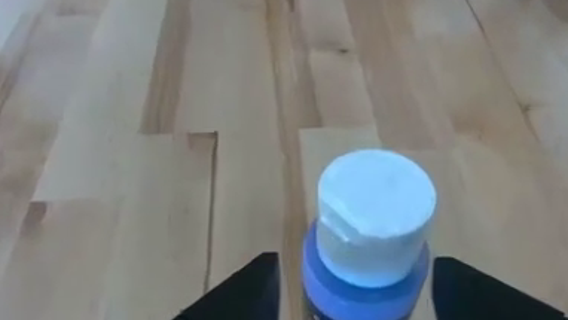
Which edge of the photo, right or left, is the white cap at (376, 188) nearer to?
Right
In photo terms, if a rope tied to the white cap at (376, 188) is pulled rightwards, does the white cap at (376, 188) move away from the centre or toward the centre?
Away from the centre
